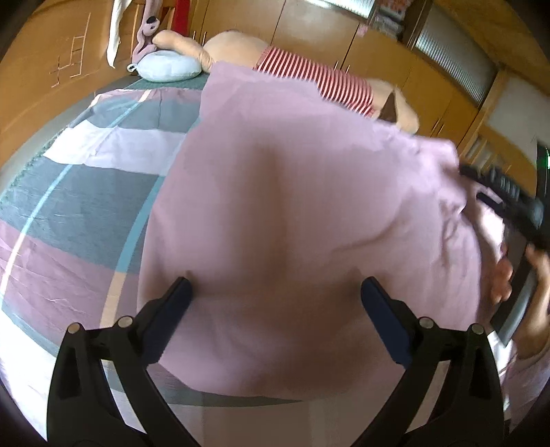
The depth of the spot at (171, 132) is 353mm.
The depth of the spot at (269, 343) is 115mm.
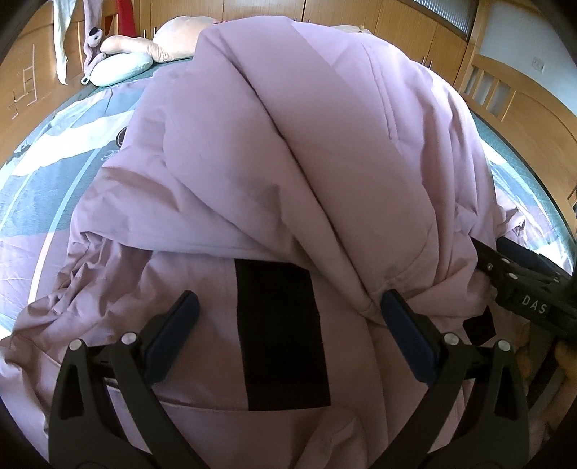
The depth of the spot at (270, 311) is 111mm.
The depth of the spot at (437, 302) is 103mm.
